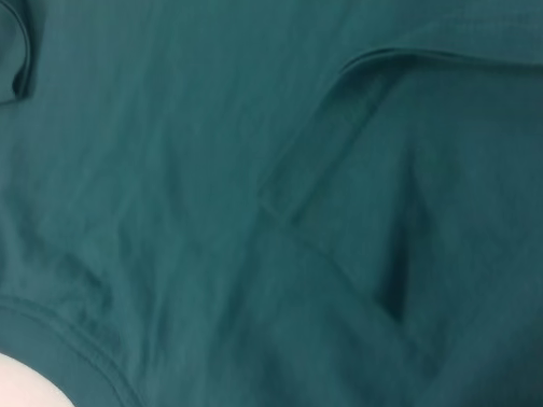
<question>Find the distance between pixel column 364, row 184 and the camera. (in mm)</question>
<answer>It's roughly 239 millimeters from the lens.</answer>
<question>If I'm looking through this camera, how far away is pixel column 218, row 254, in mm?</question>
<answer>Looks like 269 millimeters.</answer>
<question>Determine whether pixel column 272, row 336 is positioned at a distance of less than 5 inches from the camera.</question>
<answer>No</answer>
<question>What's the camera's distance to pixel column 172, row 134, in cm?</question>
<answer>Roughly 30.0 centimeters from the viewpoint.</answer>
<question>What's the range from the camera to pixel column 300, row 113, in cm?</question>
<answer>It's 26.3 centimeters away.</answer>
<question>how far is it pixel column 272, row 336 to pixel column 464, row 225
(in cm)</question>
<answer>Looks like 8.2 centimeters.</answer>
